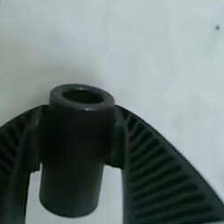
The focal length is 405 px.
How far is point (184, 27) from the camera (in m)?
0.124
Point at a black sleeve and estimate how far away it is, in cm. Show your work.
Position in the image: (77, 146)
Endpoints: (79, 85), (79, 217)
Size in the image = 217 - 85 = 132 px
Real size ~ 3.9 cm
Distance = focal length * real size / size in the image = 405 * 3.9 / 132 = 12.0 cm
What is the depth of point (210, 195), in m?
0.089
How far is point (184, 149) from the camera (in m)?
0.133
